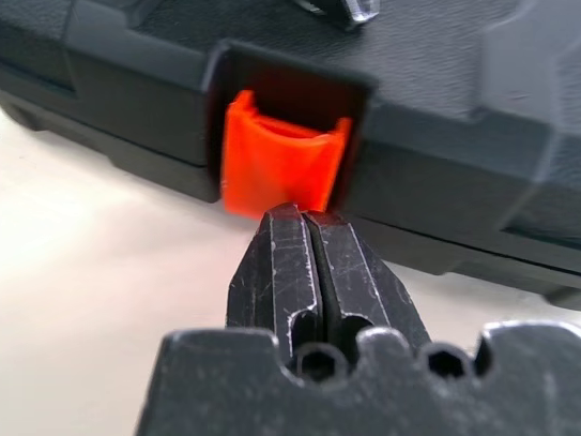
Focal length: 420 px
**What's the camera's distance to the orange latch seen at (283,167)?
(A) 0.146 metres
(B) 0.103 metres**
B

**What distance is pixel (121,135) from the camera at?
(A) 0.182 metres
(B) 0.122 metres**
B

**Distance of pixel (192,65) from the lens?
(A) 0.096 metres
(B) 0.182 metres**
A

